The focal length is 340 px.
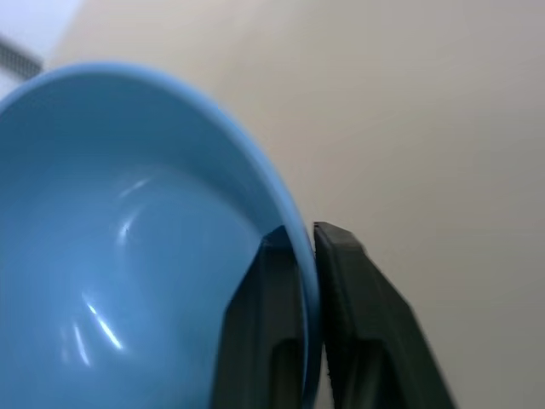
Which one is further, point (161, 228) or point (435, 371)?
point (161, 228)

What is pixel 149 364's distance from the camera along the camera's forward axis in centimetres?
12.8

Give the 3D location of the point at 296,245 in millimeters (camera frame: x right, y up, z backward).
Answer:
(5, -9, -75)

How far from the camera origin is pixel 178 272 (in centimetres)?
12.5

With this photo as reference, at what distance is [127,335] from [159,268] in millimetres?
32

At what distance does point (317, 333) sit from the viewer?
0.073m

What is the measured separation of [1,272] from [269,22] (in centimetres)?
18.3

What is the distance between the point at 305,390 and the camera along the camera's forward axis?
0.071 meters

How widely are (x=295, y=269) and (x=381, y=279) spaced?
0.058ft

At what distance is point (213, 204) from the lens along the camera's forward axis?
4.63 inches

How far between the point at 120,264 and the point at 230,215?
57 mm

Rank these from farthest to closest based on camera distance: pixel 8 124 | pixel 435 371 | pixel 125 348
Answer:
pixel 125 348, pixel 8 124, pixel 435 371

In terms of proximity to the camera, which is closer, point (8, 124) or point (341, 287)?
point (341, 287)

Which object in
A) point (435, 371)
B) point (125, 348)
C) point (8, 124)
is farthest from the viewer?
point (125, 348)

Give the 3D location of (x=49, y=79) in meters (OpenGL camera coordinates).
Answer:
(-0.058, 0.033, -0.087)

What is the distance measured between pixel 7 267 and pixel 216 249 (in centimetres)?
8.7

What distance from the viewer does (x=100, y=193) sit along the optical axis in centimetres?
13.2

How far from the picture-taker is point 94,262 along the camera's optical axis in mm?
139

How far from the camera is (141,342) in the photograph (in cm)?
13.1

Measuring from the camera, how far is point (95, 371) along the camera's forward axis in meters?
0.131

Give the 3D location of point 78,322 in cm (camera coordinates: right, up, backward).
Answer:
(-8.0, -4.8, -13.7)

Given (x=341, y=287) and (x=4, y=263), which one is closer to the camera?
(x=341, y=287)
